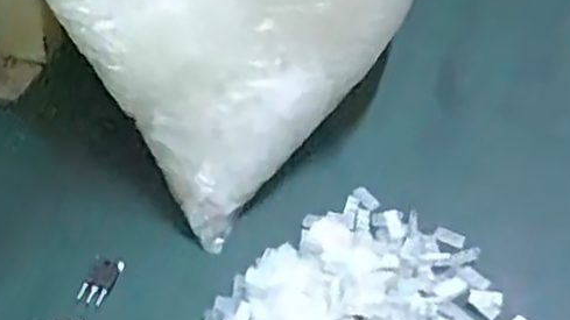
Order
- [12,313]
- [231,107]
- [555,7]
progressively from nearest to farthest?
[12,313]
[231,107]
[555,7]

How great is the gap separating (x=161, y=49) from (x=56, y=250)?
12.4cm

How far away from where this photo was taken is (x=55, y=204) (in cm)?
45.5

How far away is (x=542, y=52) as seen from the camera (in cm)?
128.4

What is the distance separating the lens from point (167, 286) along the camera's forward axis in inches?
17.01

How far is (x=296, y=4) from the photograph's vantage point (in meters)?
0.442

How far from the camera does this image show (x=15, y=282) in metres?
0.417

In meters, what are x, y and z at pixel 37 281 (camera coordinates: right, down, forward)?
(-0.129, 0.064, 0.416)

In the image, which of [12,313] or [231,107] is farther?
[231,107]

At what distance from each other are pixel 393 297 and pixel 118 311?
0.461 ft

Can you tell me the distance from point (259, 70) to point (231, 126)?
0.033 m

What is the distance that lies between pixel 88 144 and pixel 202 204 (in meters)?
0.083

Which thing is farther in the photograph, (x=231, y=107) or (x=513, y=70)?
(x=513, y=70)

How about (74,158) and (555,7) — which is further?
(555,7)

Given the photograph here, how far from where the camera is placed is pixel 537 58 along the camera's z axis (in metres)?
1.312

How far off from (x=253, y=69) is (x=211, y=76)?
0.076 feet

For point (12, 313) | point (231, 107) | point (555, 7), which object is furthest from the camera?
point (555, 7)

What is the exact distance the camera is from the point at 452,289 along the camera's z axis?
1.429 feet

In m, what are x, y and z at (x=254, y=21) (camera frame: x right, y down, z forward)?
(-0.017, -0.074, 0.446)

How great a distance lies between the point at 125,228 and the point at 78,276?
38 mm

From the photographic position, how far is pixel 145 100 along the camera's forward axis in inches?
17.73

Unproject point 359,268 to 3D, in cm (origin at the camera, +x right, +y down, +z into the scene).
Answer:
(3.8, 5.6, 43.2)

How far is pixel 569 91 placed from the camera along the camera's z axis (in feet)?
3.790
